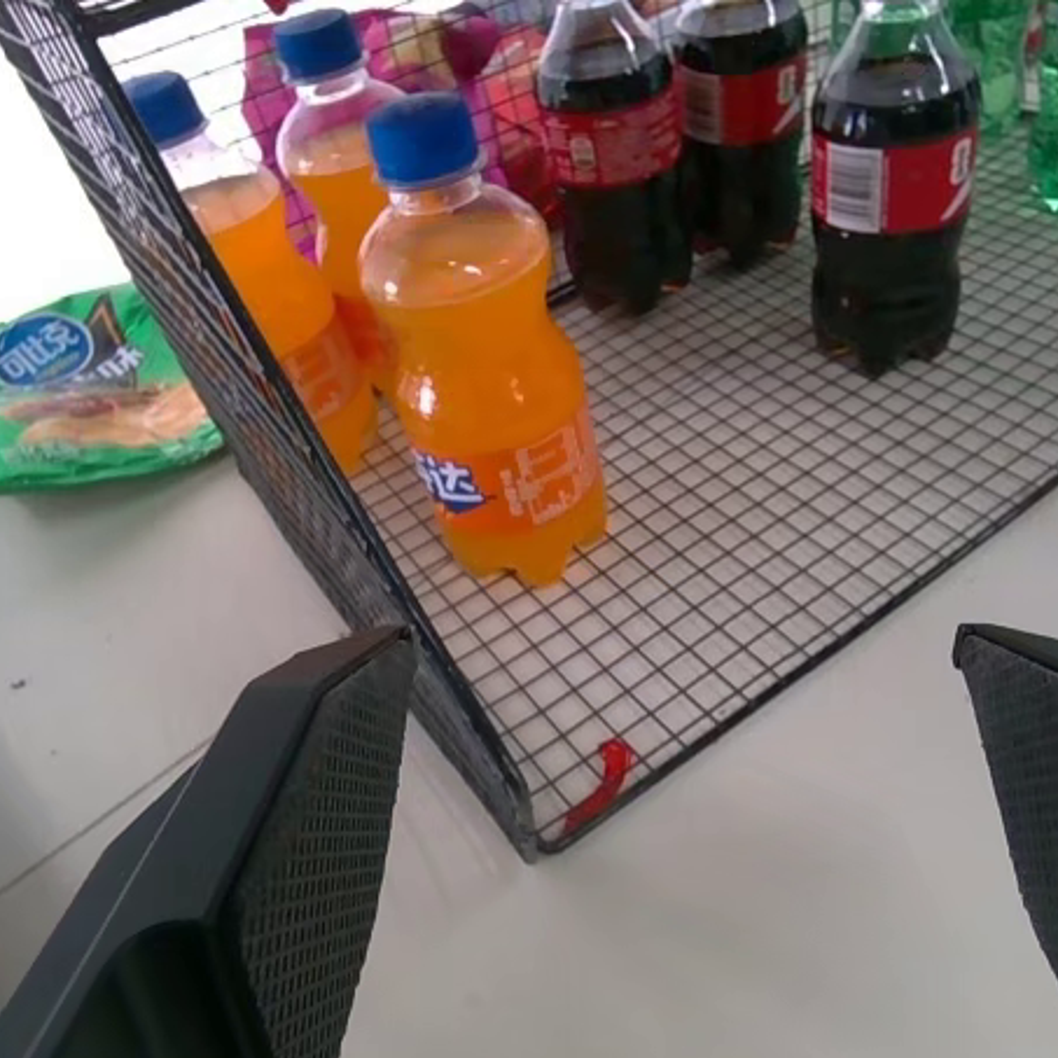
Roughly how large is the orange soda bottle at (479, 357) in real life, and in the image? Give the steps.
Real size: about 15.9 cm
Endpoints: (413, 95), (537, 582)
Apparent size = sqrt((537 - 413)^2 + (582 - 95)^2) = 503 px
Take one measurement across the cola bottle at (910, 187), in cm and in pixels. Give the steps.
Real size: about 5.7 cm
Endpoints: (811, 185), (970, 189)
Apparent size = sqrt((970 - 811)^2 + (189 - 185)^2) = 159 px
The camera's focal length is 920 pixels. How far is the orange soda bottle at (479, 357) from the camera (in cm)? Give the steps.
Depth = focal length * real size / apparent size = 920 * 15.9 / 503 = 29.1 cm
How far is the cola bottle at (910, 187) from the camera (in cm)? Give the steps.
Depth = focal length * real size / apparent size = 920 * 5.7 / 159 = 33.0 cm
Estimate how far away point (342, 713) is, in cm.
8.1
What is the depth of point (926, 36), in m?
0.310
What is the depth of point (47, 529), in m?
0.413
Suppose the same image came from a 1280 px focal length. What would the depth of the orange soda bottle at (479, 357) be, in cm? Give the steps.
Depth = focal length * real size / apparent size = 1280 * 15.9 / 503 = 40.5 cm
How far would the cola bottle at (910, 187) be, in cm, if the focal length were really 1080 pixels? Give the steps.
Depth = focal length * real size / apparent size = 1080 * 5.7 / 159 = 38.7 cm
